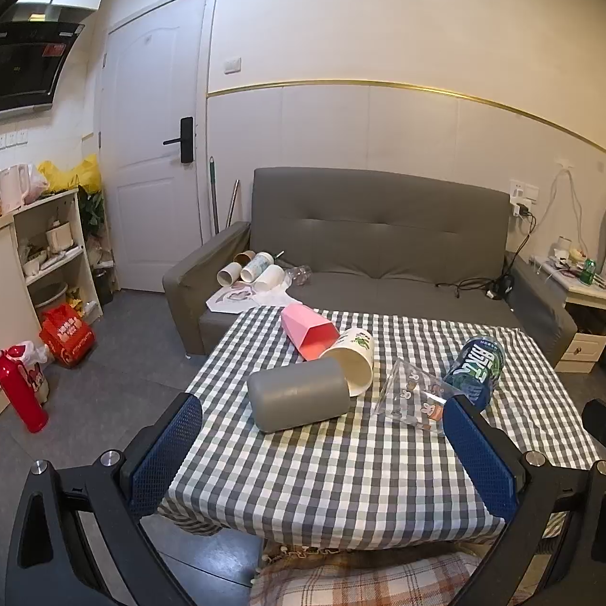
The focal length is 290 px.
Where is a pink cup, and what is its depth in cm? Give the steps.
Pixel: (308, 334)
Edge pixels: (290, 340), (322, 316)
Size in pixels = √((322 − 290)² + (340 − 316)²) = 40 px
True size ≈ 5.7 cm
Distance = focal length × true size ÷ size in pixels = 290 × 5.7 ÷ 40 = 41.3 cm
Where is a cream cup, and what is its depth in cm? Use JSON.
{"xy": [351, 360], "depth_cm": 35.1}
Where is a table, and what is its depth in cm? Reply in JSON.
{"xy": [332, 482], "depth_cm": 26.0}
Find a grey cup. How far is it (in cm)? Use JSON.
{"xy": [299, 394], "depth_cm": 29.5}
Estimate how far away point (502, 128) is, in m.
0.959
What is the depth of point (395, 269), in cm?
121.5
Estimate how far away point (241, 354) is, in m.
0.438
